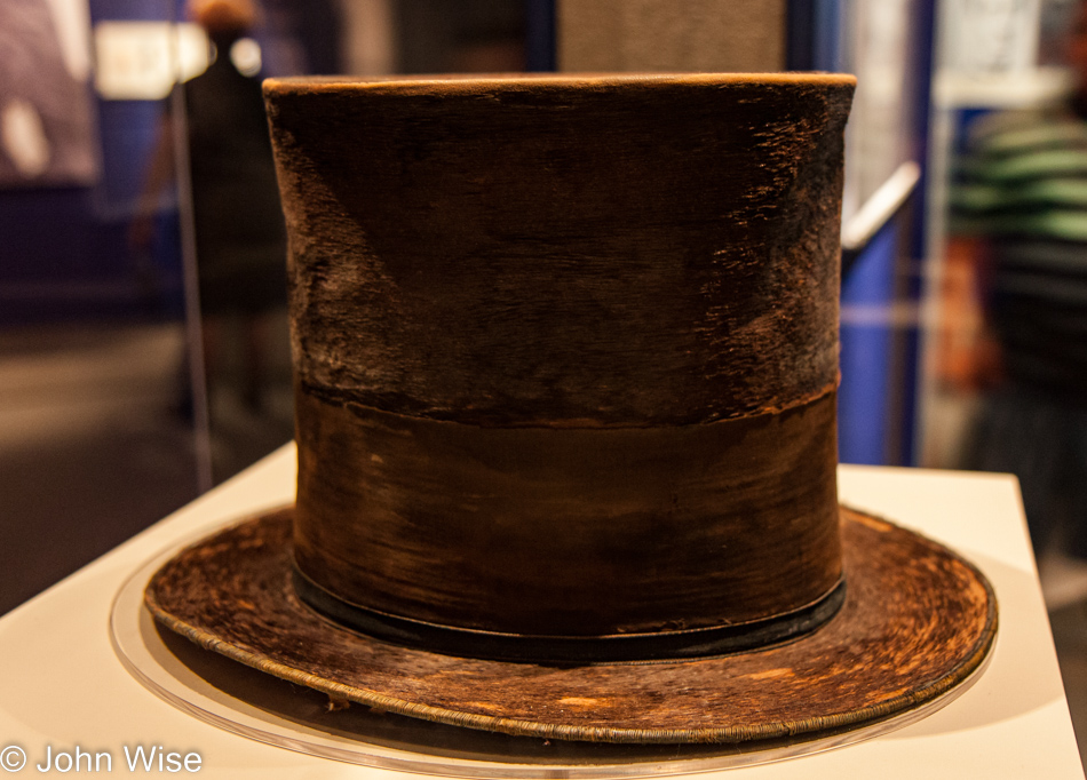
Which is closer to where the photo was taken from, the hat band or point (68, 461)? the hat band
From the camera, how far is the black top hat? 49.2 cm
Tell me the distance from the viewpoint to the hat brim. 48.0 cm
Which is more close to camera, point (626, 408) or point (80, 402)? point (626, 408)
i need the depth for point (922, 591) 56.3 cm
